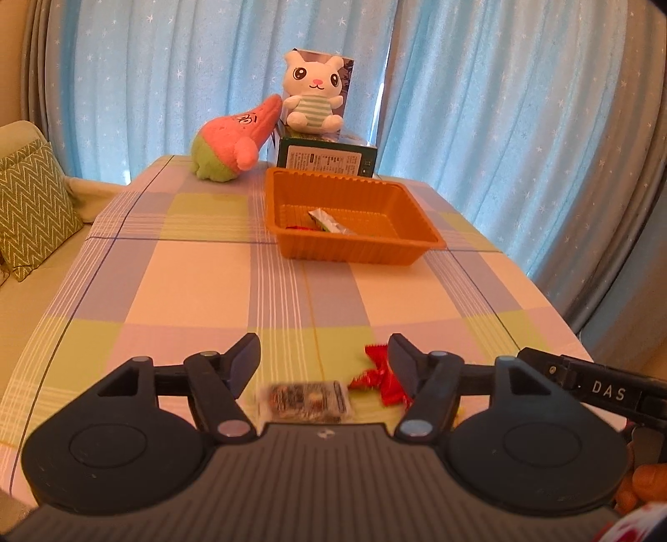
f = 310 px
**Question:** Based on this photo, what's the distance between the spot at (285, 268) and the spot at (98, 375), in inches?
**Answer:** 11.4 in.

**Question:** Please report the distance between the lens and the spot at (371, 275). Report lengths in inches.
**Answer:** 18.3 in.

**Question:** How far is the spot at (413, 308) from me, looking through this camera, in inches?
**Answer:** 16.5 in.

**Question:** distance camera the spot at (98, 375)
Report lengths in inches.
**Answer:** 9.3 in.

